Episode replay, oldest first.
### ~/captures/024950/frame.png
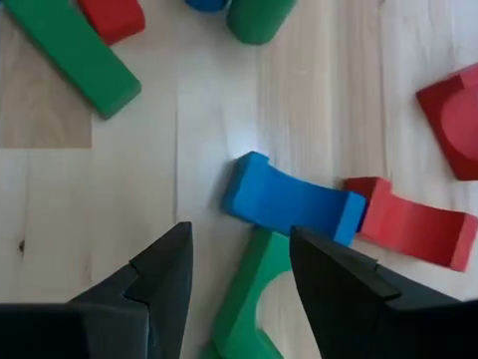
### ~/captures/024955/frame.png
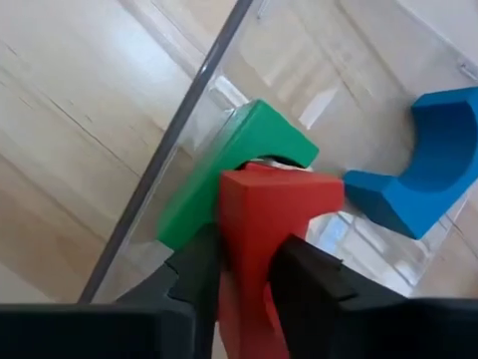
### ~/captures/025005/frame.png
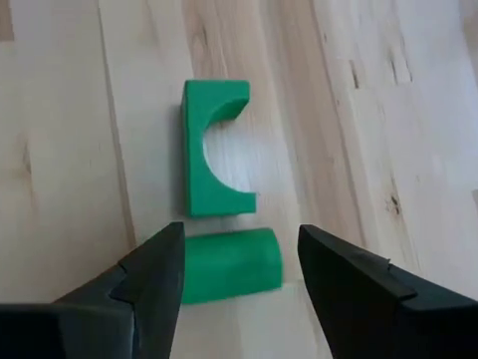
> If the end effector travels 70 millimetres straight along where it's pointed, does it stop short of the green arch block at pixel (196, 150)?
No
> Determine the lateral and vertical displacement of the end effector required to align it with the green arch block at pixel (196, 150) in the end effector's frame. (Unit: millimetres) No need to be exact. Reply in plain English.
Translate 19 millimetres to the left and 19 millimetres up.
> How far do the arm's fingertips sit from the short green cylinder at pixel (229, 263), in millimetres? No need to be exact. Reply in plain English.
33 millimetres, roughly.
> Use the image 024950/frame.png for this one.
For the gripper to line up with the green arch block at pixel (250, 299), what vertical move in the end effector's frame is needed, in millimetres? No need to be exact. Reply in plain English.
You need 45 millimetres down.
